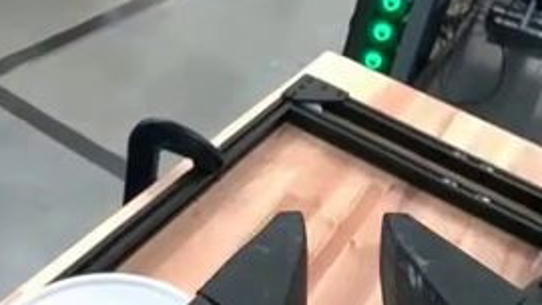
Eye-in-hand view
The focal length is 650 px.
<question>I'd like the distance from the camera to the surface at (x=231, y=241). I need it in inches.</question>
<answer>Approximately 23.2in.</answer>
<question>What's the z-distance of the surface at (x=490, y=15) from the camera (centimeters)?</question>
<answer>Approximately 264.1cm.</answer>
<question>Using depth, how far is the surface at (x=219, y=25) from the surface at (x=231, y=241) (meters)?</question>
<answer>Approximately 2.252m.</answer>
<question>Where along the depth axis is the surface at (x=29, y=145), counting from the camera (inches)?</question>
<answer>Approximately 77.0in.</answer>
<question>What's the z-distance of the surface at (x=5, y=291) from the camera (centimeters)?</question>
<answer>Approximately 154.3cm.</answer>
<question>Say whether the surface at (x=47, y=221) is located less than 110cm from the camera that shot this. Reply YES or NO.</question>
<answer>NO.</answer>
